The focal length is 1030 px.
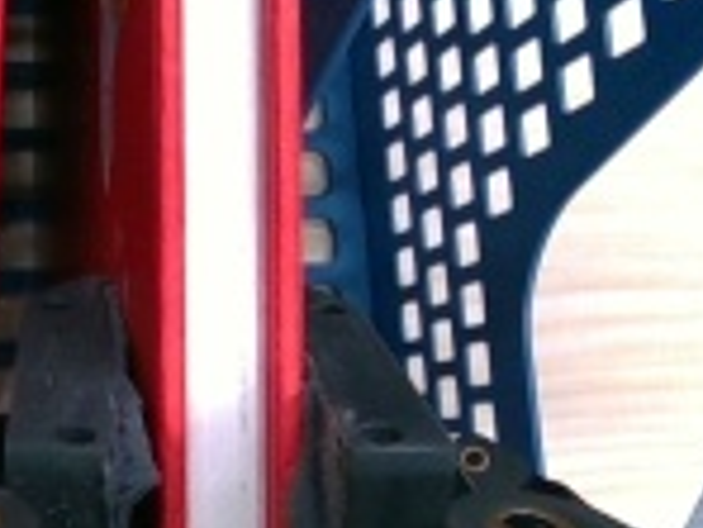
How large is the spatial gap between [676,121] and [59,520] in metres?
0.40

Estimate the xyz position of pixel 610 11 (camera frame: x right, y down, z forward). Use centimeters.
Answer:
(5.7, -5.8, 26.4)

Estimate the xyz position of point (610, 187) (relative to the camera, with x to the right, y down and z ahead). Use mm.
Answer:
(93, -28, 425)

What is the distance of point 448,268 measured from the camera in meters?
0.32

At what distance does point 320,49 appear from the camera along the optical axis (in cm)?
20.7

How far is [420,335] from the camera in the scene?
0.34 m

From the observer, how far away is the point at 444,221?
0.33 meters

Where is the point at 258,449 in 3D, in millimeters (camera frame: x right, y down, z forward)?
(-8, 16, 88)

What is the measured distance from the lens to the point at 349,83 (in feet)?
1.25

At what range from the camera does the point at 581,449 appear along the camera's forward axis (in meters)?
0.40

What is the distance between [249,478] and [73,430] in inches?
0.61

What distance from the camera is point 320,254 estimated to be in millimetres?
369

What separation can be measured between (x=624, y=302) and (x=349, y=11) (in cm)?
25.1

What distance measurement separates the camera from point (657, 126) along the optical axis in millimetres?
439

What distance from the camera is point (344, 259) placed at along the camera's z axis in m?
0.37
